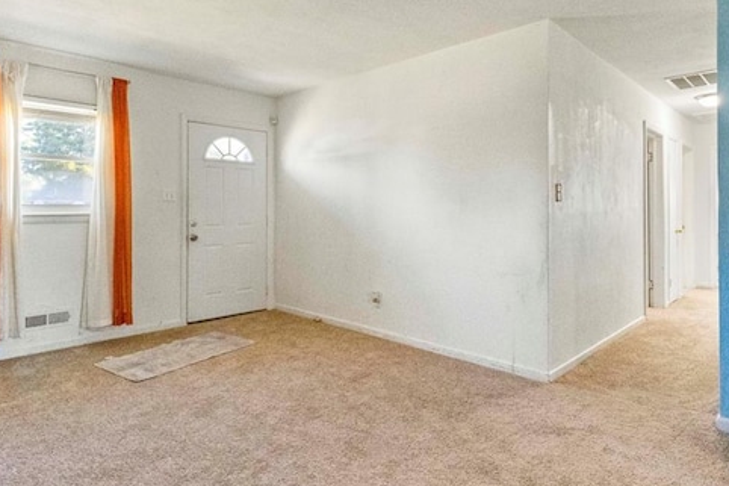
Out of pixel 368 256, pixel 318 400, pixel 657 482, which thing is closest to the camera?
pixel 657 482

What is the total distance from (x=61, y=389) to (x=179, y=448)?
134 cm

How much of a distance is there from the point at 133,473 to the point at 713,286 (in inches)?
288

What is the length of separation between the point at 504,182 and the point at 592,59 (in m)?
1.35

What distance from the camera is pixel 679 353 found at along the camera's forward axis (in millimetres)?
3700

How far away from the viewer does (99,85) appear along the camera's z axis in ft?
13.6

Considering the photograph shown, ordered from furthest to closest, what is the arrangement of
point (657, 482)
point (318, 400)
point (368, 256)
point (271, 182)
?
point (271, 182) > point (368, 256) > point (318, 400) > point (657, 482)

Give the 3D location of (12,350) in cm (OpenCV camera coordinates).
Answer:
(-280, 85, 388)

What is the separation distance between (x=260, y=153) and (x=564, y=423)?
4212mm

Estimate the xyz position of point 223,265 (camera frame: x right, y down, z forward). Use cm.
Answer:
(-152, 24, 515)

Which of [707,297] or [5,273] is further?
[707,297]

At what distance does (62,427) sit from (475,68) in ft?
11.5

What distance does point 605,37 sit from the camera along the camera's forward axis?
3.40 meters

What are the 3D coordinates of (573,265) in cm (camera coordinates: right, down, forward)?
(156, 17, 343)

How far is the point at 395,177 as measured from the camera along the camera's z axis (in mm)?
4204

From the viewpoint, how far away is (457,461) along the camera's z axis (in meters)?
2.18

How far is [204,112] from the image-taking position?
4.95 m

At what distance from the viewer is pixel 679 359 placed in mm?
3555

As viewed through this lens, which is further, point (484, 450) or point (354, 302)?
point (354, 302)

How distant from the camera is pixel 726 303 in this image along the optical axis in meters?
2.43

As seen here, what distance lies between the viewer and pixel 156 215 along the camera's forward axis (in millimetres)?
4627

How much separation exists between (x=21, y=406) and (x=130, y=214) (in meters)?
1.92

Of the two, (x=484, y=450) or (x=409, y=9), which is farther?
(x=409, y=9)
